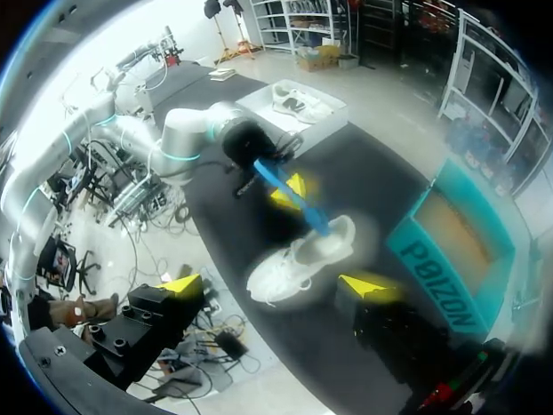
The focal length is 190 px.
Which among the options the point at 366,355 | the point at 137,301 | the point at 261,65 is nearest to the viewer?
the point at 137,301

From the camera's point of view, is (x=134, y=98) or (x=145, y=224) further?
(x=134, y=98)

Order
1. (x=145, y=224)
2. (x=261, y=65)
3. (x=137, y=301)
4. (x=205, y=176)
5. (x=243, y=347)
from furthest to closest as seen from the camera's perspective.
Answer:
(x=261, y=65), (x=145, y=224), (x=243, y=347), (x=205, y=176), (x=137, y=301)

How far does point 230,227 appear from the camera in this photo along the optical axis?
543mm

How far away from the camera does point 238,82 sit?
104.6 cm

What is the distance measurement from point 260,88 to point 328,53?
8.355 feet

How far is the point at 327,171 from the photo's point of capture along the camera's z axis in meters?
0.575

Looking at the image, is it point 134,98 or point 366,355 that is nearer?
point 366,355

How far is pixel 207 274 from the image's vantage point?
114.4 cm

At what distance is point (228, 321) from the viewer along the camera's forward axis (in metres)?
0.981

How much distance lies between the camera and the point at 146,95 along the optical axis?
2689 millimetres

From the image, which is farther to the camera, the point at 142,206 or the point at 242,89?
the point at 142,206

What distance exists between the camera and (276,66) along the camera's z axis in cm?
290.5

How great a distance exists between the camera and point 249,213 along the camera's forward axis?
553 mm

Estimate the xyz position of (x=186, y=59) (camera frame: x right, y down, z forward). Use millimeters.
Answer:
(-2013, -3379, 2879)

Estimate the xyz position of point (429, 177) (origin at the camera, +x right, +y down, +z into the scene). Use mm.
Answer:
(1452, -291, 1320)

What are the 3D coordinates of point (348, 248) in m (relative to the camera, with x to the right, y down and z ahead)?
(0.179, 0.100, 0.432)

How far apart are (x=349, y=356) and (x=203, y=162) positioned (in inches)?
32.22

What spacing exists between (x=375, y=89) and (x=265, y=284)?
2.962 meters

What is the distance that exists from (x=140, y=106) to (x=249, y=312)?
14.616ft

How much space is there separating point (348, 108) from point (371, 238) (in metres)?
2.020

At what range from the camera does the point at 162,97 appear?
1.335m

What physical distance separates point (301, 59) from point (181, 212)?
305.1 centimetres
